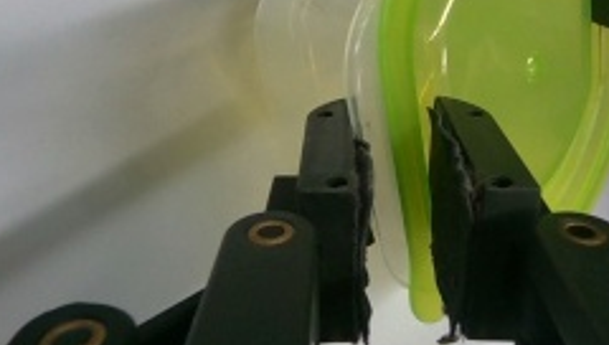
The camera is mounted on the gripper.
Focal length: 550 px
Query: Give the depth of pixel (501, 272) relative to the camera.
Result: 3.1in
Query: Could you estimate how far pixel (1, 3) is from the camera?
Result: 5.6in
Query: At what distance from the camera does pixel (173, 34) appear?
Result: 6.3in
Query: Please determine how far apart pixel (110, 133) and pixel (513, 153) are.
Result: 4.0in
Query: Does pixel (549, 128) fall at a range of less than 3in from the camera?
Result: No
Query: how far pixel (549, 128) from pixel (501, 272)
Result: 3.3in
